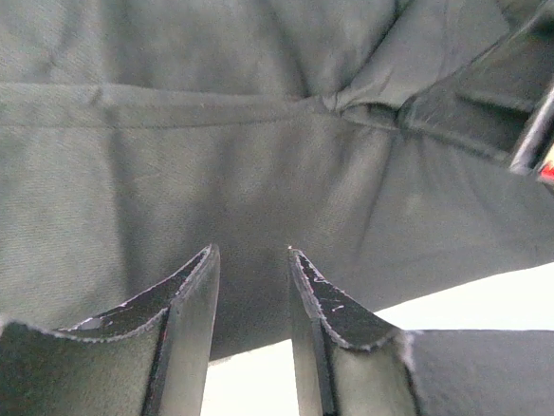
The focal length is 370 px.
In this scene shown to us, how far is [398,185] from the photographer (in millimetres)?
233

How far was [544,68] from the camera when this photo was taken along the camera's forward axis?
15.5 centimetres

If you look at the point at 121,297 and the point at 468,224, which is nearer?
the point at 121,297

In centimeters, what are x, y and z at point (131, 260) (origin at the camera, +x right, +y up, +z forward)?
(-6.4, -2.3, 16.1)

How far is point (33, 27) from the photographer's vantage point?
0.477 ft

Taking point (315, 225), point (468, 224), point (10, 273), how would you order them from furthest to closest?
point (468, 224), point (315, 225), point (10, 273)

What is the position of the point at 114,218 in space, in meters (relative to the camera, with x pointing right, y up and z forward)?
(-0.070, -0.005, 0.158)

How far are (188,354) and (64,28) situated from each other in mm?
141

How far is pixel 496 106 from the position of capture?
169mm

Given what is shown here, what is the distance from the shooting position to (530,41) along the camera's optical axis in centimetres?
16.0

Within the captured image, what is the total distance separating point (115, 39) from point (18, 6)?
0.118ft

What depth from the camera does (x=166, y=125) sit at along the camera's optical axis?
16.9 cm

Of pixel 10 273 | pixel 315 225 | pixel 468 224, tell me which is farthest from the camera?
pixel 468 224

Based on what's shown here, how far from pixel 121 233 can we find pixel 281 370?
0.11 m

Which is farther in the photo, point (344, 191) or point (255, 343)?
point (344, 191)

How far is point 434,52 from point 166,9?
176 mm

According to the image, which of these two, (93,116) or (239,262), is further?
(239,262)

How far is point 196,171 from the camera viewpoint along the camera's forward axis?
0.573 feet

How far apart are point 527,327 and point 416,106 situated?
208 mm

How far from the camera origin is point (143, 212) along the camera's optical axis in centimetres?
16.3

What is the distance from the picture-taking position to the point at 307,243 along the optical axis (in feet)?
0.66

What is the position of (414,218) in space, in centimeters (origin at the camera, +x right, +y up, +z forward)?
(8.7, -0.7, 23.8)

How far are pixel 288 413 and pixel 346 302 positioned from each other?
0.13 meters
